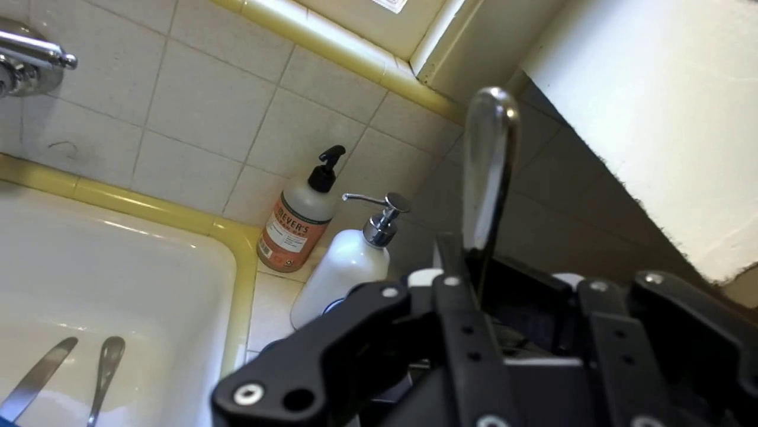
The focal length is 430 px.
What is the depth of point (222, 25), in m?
0.41
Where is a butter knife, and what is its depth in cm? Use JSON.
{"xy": [16, 402], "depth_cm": 46.9}
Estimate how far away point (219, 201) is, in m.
0.55
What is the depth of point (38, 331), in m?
0.53
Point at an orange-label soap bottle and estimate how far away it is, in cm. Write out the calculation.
Location: (301, 217)
Endpoints: (282, 192), (330, 221)
Span in the image = √((330 - 282)² + (221 - 192)²) = 56 px
True span ≈ 6.4 cm
Depth = focal length · true span / span in the image = 430 · 6.4 / 56 = 49.1 cm
